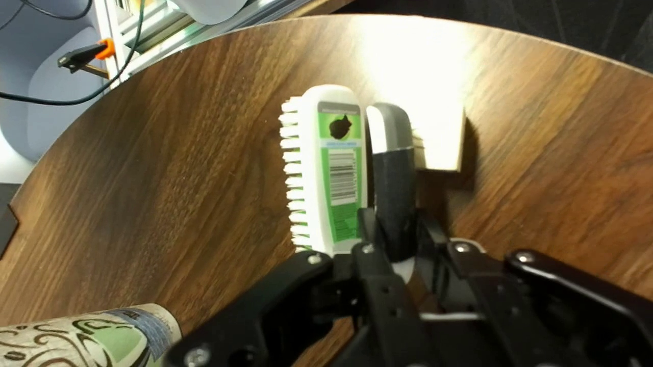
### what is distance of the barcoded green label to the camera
18 cm

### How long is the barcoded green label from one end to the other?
6 cm

